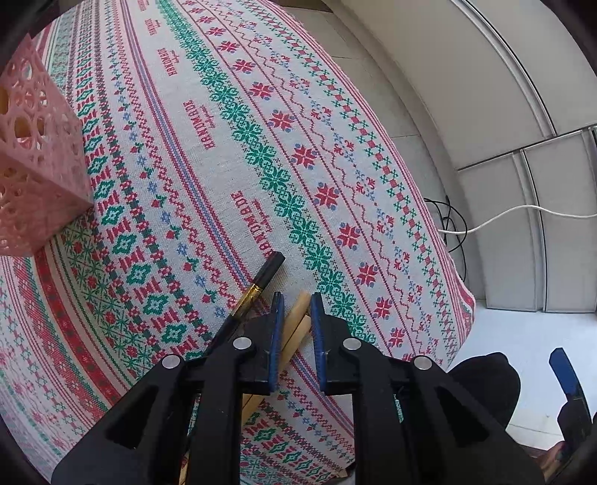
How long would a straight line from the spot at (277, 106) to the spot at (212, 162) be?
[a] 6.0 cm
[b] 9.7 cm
a
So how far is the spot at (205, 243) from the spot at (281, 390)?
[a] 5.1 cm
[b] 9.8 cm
b
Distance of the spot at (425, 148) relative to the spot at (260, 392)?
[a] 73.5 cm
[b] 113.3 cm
a
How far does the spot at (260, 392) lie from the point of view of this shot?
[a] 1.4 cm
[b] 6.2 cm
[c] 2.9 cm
b
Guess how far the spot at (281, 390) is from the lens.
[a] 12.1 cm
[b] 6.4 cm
a
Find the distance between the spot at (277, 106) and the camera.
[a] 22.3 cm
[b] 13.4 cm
b
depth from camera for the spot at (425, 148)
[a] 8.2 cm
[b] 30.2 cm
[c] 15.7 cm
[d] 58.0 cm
d
